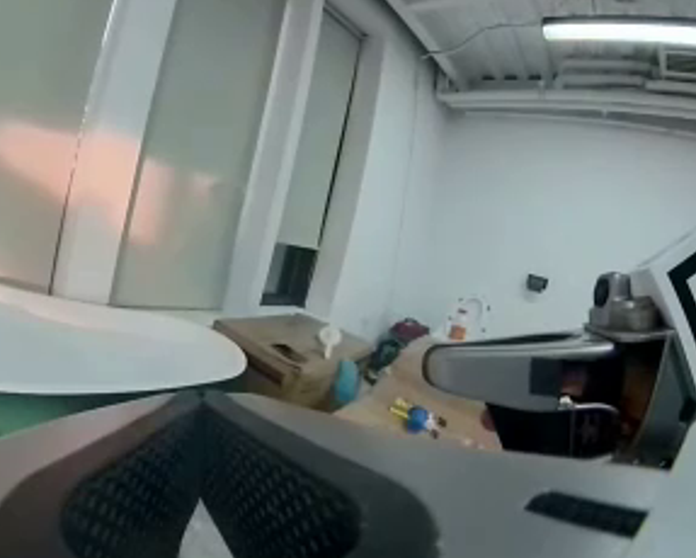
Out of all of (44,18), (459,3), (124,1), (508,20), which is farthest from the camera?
(508,20)

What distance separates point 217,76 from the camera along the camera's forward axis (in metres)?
1.597

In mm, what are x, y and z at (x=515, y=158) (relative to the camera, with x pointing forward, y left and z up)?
(3497, -1622, 1047)

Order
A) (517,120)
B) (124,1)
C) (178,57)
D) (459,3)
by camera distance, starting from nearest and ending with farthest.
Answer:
(124,1), (178,57), (459,3), (517,120)

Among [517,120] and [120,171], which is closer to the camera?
[120,171]

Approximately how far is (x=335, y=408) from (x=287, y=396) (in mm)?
351

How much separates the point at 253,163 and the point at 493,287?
255.6 cm

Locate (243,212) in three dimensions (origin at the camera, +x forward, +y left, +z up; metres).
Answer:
(1.990, 0.568, 0.370)

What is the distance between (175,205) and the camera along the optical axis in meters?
1.614

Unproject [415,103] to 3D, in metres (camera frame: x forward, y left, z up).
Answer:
(3.123, -0.666, 1.480)

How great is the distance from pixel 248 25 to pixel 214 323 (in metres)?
1.606

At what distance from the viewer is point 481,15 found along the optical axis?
2494 millimetres

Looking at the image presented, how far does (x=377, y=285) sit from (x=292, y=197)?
1.189m

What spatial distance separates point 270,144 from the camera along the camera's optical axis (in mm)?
1927

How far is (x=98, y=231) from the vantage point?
1.188 metres

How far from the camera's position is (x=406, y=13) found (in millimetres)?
2393

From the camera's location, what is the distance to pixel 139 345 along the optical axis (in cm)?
128.1

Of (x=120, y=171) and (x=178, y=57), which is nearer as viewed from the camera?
(x=120, y=171)

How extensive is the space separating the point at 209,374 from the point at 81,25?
1.478m

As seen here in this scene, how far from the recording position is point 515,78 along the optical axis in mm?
3480

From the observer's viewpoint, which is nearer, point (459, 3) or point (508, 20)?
point (459, 3)

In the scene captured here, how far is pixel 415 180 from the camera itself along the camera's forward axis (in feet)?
11.111

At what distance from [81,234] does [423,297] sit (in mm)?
3203
